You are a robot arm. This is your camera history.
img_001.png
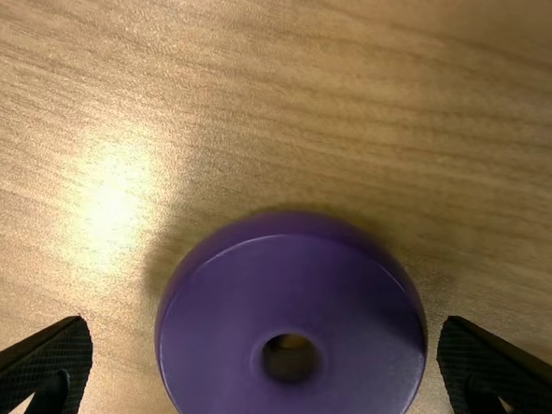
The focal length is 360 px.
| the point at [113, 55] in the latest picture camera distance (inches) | 4 |
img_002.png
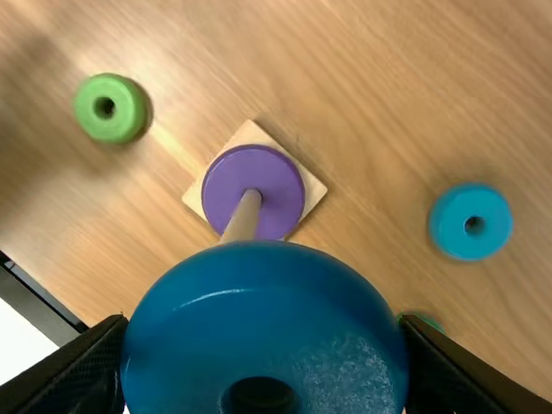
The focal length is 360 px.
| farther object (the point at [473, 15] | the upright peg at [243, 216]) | point at [473, 15] |
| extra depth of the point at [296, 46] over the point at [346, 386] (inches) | 8 |
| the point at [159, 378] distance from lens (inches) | 3 |
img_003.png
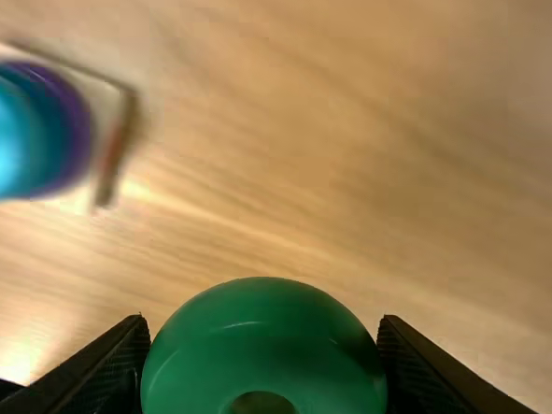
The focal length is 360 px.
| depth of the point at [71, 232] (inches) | 10 |
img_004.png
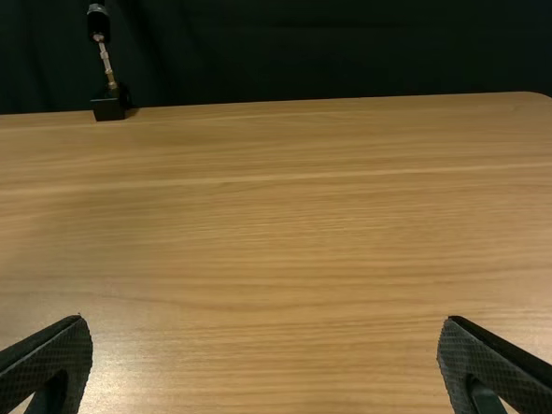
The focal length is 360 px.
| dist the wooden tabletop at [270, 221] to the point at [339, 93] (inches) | 17 |
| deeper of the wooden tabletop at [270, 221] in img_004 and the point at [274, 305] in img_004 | wooden tabletop at [270, 221] in img_004 |
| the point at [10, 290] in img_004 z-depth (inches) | 11 |
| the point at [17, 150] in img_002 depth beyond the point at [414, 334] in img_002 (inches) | 8 |
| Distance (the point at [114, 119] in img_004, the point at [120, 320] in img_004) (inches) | 15 |
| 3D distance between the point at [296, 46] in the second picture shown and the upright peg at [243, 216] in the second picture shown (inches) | 6 |
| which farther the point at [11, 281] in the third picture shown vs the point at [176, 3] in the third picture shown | point at [11, 281] in the third picture shown |
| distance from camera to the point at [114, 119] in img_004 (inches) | 22 |
